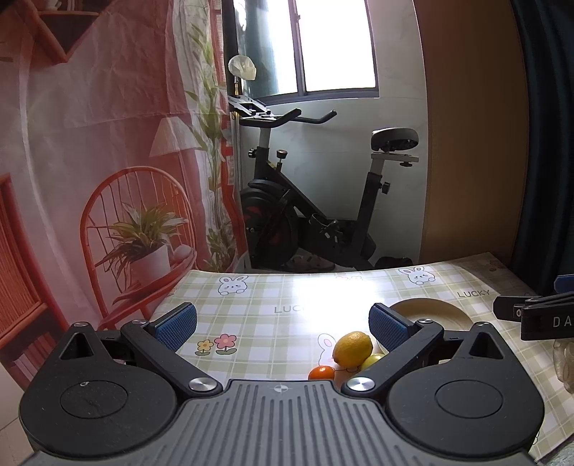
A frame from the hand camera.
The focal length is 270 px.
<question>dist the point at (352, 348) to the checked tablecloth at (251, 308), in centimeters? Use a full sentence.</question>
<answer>In the real scene, the point at (352, 348) and the checked tablecloth at (251, 308) are separated by 25.5 centimeters, point to point.</answer>
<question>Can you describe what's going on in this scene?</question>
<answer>A dark gripper with two fingers is at the bottom of the view, facing a table covered with a pale checked cloth printed with rabbits and flowers. A few yellow and orange fruits and a cream plate are on the table. Behind it are an exercise bike below a window, a dark curtain on the right and a reddish printed backdrop showing a chair and a potted plant on the left.</answer>
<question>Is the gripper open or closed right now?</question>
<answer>Open</answer>
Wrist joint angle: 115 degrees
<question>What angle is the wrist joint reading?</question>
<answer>The wrist joint is reading 115 degrees.</answer>
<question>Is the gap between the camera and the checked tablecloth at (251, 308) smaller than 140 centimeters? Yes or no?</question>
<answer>yes</answer>
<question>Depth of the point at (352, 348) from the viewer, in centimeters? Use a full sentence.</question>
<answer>The z-distance from the camera to the point at (352, 348) is 36.9 centimeters.</answer>
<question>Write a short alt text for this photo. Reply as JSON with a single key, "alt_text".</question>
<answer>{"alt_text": "A robot gripper in front of a table with a checked cloth, a round plate and some fruit, with an exercise bike by the window behind."}</answer>
